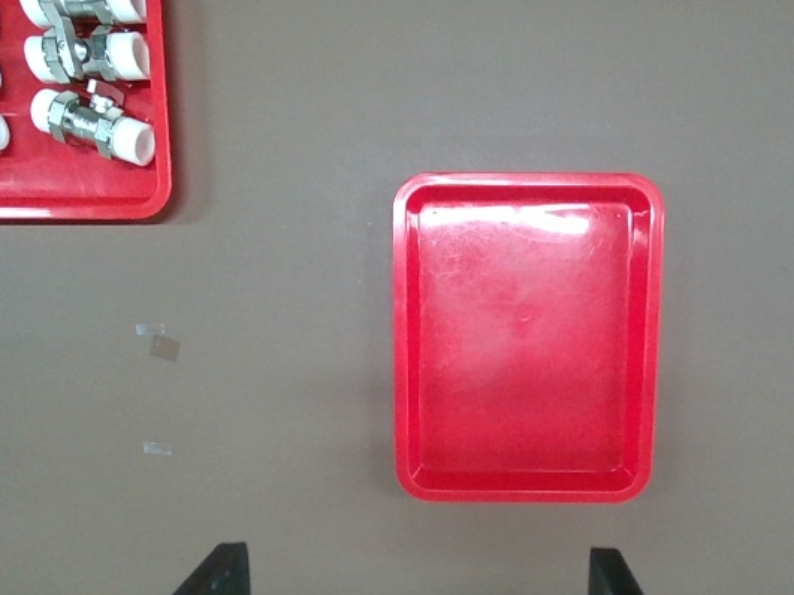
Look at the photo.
From the camera, how far is the tray at (527, 275) (centimetres)?
about 59.9 centimeters
I need the width of the tray at (527, 275). (in centimetres)
about 26.3 centimeters
